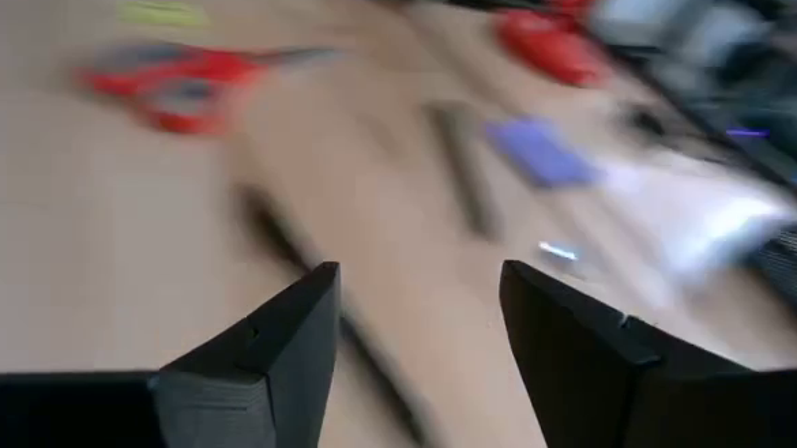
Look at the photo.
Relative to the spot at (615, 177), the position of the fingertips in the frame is lower.
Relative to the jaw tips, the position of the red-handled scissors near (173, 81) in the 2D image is higher.
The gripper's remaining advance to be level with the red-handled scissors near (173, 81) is 159 millimeters.
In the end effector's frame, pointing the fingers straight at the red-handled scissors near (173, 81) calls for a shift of 130 millimeters to the left and 34 millimeters up.
